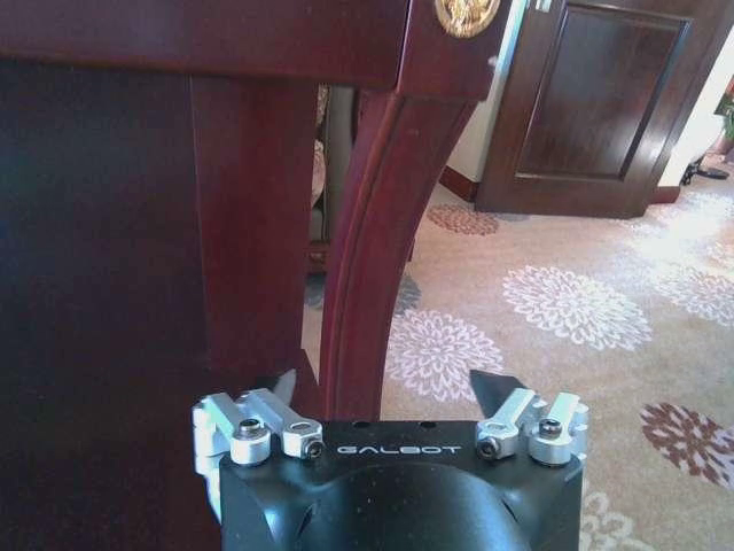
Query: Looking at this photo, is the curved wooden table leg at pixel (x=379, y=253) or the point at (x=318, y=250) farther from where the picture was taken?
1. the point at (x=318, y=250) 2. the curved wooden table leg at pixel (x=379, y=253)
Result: 1
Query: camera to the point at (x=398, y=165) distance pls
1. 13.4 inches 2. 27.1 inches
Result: 1
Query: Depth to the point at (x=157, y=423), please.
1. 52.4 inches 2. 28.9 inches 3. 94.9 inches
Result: 2
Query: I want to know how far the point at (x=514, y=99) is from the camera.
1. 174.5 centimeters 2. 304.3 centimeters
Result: 1
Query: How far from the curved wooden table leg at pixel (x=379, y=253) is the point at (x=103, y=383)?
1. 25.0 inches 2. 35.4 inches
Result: 1
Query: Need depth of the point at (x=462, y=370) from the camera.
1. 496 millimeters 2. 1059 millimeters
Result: 2
